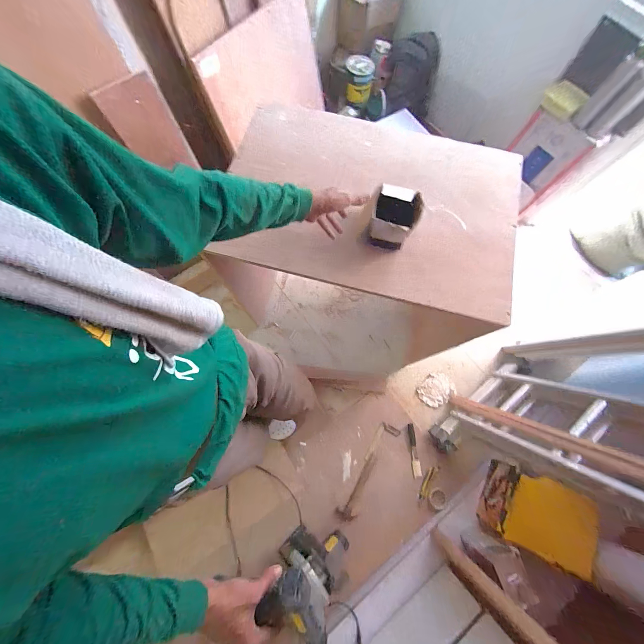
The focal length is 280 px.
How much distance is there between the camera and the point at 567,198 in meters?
1.752

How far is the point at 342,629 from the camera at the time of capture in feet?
3.545

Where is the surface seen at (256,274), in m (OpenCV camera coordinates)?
(-0.300, -0.216, 1.270)

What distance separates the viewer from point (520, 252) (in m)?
1.847

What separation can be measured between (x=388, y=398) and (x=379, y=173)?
3.473 ft

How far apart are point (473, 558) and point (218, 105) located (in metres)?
2.126

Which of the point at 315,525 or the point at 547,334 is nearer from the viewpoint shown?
the point at 315,525

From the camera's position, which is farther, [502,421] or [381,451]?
[381,451]

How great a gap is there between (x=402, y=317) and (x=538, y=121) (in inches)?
42.75

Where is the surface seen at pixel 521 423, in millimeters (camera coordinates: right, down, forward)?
(817, 416, 1132)

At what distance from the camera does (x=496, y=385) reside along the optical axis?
1.393 m

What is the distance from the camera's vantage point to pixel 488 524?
116.7cm

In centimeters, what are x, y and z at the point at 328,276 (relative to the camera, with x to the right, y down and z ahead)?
(1.9, -12.8, 77.7)

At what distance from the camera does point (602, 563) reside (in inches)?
40.16

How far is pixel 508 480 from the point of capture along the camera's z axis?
1174 mm

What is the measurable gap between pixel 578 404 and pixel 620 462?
314 mm

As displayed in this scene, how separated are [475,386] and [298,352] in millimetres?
958

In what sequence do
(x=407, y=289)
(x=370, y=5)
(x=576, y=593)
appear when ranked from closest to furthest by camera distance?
(x=407, y=289)
(x=576, y=593)
(x=370, y=5)

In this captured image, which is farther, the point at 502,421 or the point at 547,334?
the point at 547,334

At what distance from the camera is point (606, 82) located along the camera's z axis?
114.1 centimetres

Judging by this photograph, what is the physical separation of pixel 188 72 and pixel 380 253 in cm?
113.1

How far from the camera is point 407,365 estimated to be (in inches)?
61.33

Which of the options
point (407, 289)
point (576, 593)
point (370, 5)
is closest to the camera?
point (407, 289)
